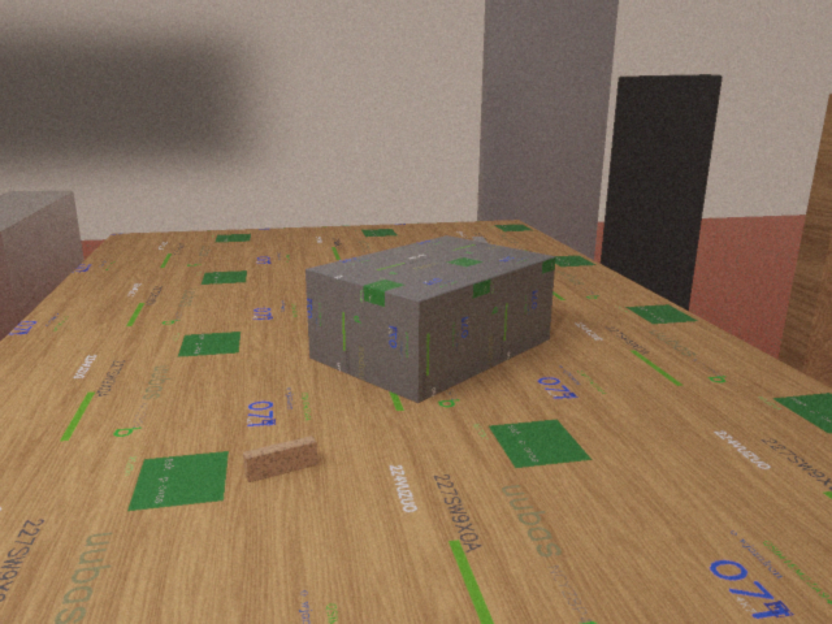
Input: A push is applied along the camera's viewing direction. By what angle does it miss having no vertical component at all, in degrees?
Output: 19°
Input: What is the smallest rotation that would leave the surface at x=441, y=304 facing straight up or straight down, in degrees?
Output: 90°
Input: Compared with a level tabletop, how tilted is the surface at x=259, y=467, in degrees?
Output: 90°
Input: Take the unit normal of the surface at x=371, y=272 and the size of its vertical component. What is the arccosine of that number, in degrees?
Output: 0°
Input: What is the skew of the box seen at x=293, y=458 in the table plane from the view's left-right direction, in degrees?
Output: 28°
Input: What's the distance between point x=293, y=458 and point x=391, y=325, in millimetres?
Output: 159 mm
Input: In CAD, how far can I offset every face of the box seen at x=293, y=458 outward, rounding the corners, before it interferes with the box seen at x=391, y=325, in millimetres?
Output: 123 mm
